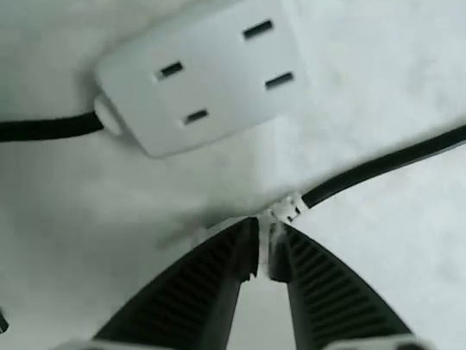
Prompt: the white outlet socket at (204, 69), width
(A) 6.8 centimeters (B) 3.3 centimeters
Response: B

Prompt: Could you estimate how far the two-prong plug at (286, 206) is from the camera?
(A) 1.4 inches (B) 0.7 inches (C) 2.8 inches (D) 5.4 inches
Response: D

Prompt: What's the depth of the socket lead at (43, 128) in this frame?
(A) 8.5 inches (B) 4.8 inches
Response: B

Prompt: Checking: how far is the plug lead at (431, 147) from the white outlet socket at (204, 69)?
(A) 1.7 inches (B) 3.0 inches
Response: B

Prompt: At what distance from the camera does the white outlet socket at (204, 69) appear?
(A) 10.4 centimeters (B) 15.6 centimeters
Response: A

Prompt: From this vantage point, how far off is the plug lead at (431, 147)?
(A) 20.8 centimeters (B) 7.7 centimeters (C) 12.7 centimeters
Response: C

